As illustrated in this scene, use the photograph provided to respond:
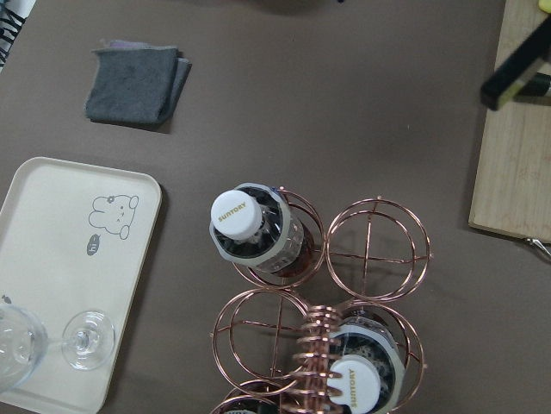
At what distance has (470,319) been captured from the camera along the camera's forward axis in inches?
18.00

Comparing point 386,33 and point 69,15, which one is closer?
point 386,33

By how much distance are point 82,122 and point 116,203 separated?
139 millimetres

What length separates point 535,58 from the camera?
0.832 feet

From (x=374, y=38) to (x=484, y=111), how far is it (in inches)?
7.12

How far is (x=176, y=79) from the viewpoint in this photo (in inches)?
22.42

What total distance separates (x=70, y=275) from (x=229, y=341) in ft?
0.741

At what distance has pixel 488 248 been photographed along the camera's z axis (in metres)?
0.475

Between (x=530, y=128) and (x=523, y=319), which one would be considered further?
(x=530, y=128)

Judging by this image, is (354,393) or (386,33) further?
(386,33)

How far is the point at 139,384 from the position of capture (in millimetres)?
473

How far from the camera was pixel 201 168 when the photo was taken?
1.772 feet

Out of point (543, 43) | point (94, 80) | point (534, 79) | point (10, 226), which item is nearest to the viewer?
point (543, 43)

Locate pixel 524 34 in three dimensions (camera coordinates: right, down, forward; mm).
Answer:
(339, -239, 542)

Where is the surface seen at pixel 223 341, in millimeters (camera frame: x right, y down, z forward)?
(-63, 158, 478)

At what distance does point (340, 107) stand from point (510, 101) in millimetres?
215

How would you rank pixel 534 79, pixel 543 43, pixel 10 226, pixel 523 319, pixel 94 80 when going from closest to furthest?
pixel 543 43, pixel 523 319, pixel 534 79, pixel 10 226, pixel 94 80

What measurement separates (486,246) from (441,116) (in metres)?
0.176

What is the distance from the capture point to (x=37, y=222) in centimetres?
54.0

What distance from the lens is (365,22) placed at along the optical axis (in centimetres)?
57.7

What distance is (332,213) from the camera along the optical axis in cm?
50.7

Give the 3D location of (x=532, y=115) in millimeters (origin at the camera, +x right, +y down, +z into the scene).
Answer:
(325, -119, 506)

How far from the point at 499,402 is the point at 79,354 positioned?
0.486 m
